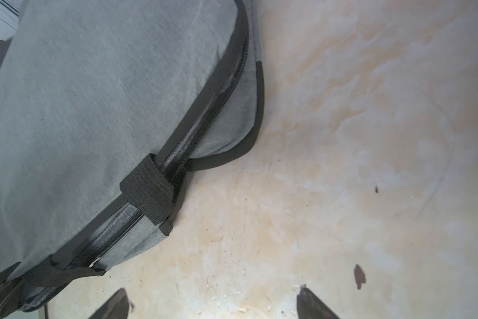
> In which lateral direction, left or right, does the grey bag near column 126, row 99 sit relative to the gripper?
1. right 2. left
2
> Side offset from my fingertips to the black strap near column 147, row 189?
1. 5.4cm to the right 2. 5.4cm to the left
2
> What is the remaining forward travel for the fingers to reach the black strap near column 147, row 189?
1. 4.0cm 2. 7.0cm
2
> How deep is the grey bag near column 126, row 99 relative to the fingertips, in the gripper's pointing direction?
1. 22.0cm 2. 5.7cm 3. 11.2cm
3
